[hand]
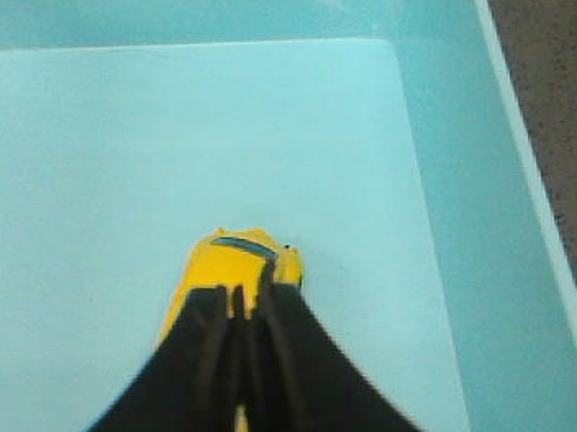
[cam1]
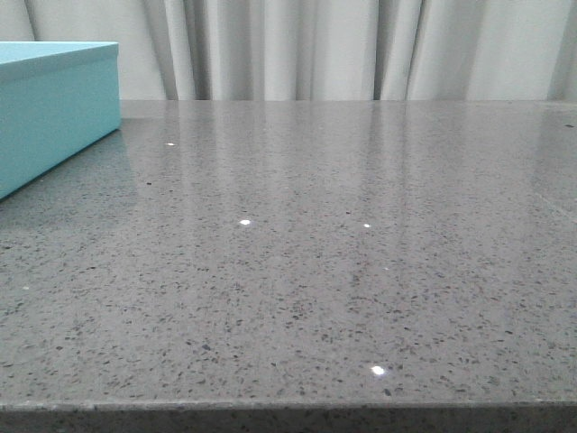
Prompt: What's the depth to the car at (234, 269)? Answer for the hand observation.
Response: 30.5 centimeters

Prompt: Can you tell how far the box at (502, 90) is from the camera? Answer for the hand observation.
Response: 27.3 centimeters

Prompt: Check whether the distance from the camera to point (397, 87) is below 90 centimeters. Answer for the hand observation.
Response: yes

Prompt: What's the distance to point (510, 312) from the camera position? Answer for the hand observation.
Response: 27.2 centimeters

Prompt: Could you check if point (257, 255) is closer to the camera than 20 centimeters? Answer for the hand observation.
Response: no

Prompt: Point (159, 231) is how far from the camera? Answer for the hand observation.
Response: 35.4 centimeters

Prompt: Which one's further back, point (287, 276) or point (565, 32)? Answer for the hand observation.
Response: point (565, 32)

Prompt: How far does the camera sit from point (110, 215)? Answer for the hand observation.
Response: 35.8 centimeters

